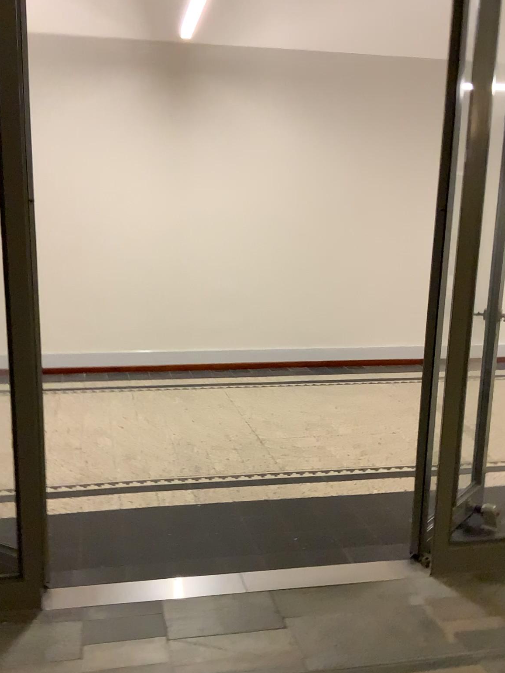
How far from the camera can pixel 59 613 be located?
8.54 ft

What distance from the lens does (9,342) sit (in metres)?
2.48

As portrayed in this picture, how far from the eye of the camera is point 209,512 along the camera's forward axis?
3.57 m

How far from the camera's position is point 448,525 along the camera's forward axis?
3.01 metres

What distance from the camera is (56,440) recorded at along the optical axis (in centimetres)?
444

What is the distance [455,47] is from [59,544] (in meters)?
2.68

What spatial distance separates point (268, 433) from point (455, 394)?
2.02 m

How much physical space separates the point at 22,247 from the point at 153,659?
151cm

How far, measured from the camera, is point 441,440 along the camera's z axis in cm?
293

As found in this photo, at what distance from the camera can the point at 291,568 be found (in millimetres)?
3023

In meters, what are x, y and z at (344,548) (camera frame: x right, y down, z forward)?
(0.43, 0.99, 3.24)

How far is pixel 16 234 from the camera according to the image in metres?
2.43

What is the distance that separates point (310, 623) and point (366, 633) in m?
0.21

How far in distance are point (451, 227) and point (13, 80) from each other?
1.75 meters

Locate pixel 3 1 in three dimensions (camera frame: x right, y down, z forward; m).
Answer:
(-0.89, -1.19, 2.49)

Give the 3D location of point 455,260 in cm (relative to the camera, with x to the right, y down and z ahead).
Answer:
(82, -31, 287)

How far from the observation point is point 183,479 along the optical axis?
3.96m
